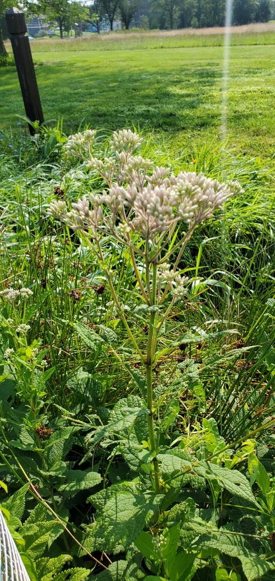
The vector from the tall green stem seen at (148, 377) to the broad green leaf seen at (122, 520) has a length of 0.168 meters.
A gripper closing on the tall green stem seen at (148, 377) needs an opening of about 0.007 meters.
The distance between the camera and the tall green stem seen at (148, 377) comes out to 0.671 meters.
